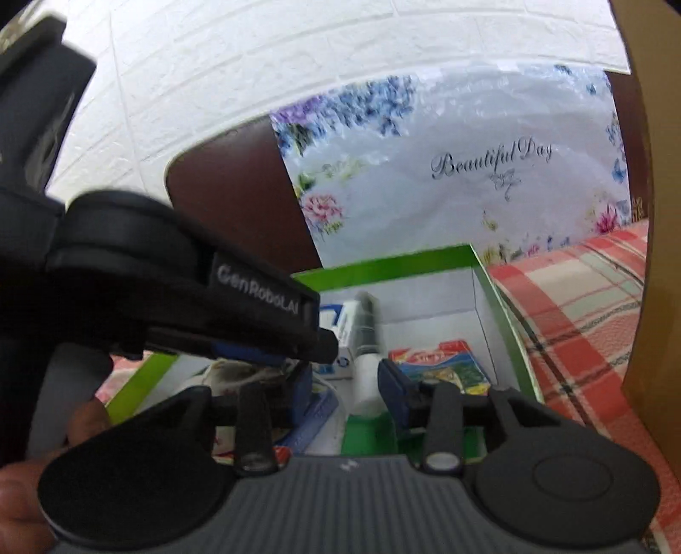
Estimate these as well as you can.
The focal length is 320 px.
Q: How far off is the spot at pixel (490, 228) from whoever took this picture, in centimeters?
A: 35.3 centimeters.
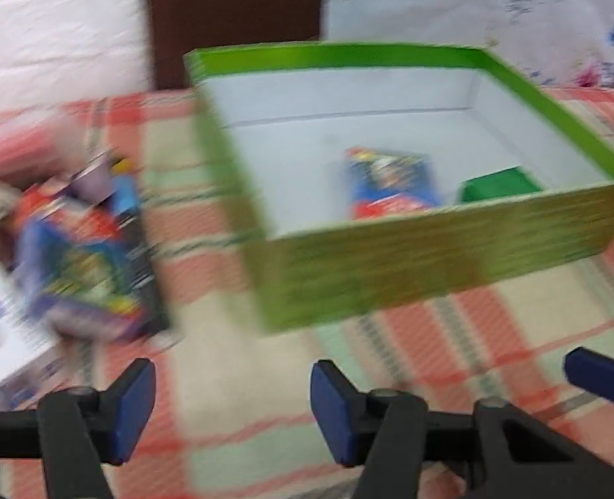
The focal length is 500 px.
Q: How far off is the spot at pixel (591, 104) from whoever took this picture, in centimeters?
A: 52.8 centimeters.
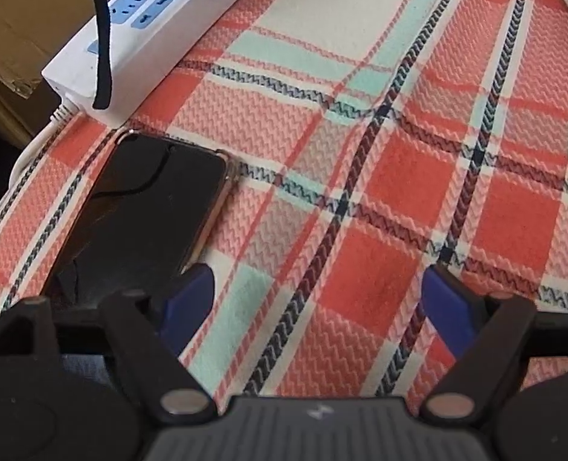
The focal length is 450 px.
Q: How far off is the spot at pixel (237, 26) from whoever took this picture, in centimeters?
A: 25.6 centimeters.
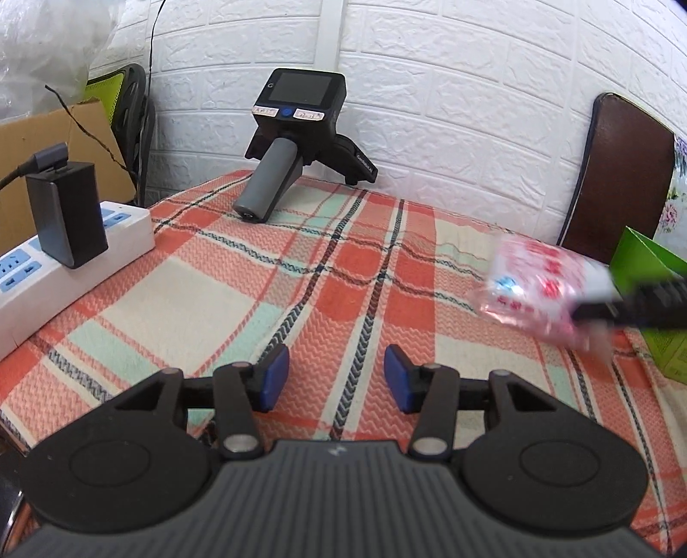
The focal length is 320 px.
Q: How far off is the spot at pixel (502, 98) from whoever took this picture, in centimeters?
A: 32.8 centimeters.
